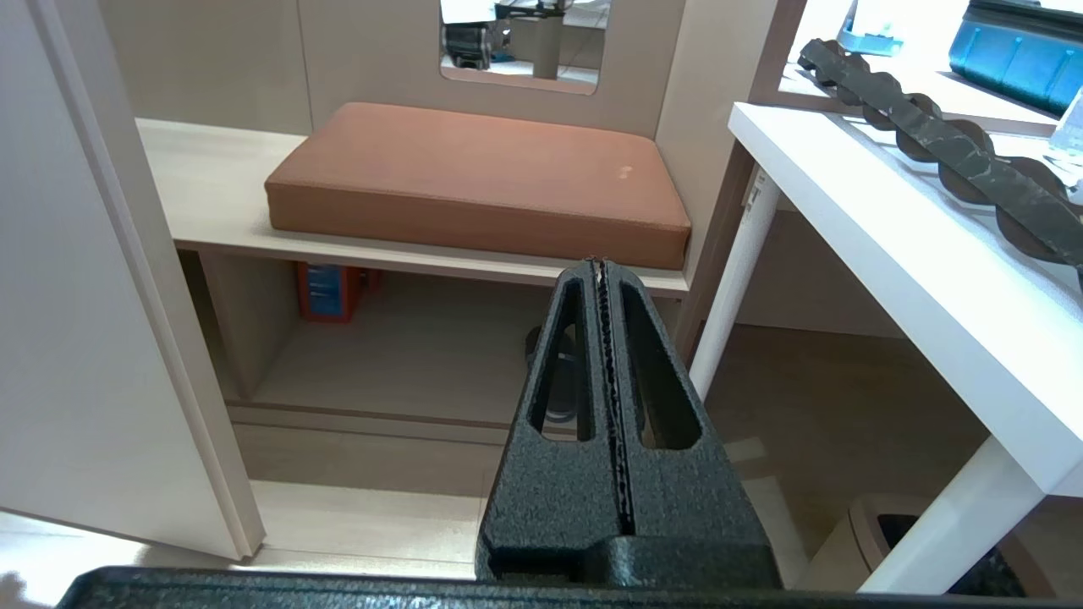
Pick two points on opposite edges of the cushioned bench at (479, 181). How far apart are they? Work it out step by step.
Physical span ~ 66.8 cm
Opposite edges: (282, 161), (682, 203)
Span in the image = sqrt((682 - 282)**2 + (203 - 161)**2) = 402 px
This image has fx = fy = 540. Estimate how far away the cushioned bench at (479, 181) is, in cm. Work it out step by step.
Depth = focal length * physical span / span in the image = 540 * 66.8 / 402 = 89.7 cm
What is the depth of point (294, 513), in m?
0.949
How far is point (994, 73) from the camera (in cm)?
84.6
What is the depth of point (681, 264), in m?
0.902
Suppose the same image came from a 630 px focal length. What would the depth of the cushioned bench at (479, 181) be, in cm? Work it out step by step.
Depth = focal length * physical span / span in the image = 630 * 66.8 / 402 = 104.7 cm
